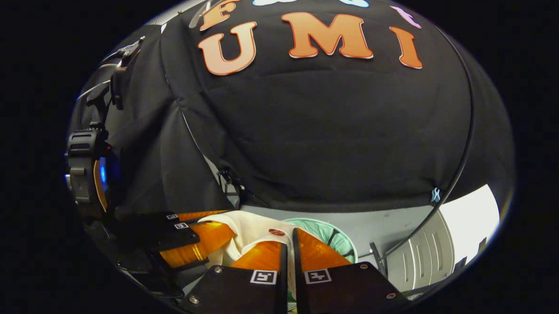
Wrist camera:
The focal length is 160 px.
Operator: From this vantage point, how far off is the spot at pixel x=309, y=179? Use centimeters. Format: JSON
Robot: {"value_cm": 85}
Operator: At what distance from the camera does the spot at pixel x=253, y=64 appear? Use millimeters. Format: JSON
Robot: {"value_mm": 561}
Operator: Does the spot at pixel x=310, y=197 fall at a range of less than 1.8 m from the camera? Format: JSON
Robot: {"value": true}
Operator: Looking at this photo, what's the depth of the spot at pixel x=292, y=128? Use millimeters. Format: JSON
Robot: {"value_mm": 705}
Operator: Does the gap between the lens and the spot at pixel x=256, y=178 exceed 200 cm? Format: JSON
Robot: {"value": false}
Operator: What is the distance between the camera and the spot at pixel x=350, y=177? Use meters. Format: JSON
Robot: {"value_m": 0.79}
